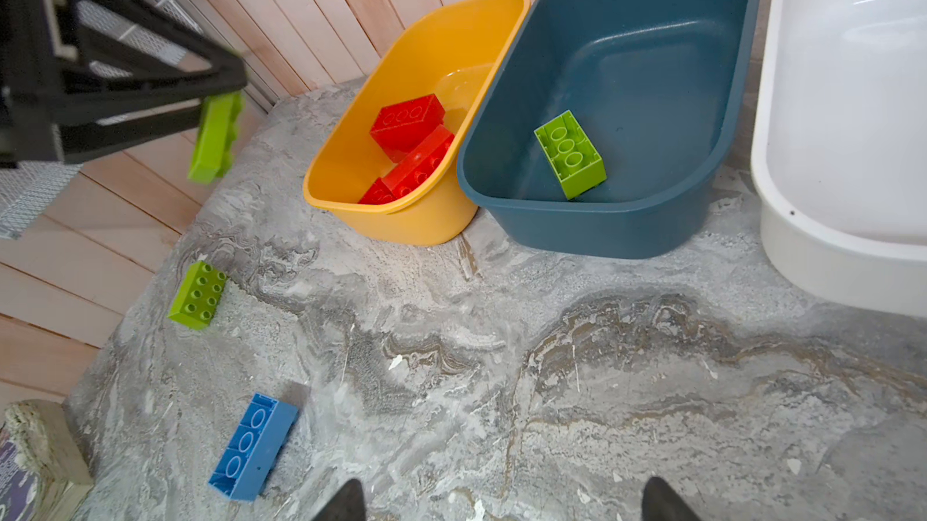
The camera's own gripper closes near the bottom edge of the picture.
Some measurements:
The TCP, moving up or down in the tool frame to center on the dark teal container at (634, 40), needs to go 0.11 metres up.
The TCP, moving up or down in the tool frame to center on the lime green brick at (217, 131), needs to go 0.06 metres up.
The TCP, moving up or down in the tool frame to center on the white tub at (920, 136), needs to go 0.06 metres up.
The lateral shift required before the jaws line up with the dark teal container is 0.11 metres to the right.
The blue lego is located 0.27 metres from the end effector's fingertips.
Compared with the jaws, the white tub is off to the right.
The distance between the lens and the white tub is 0.22 metres.
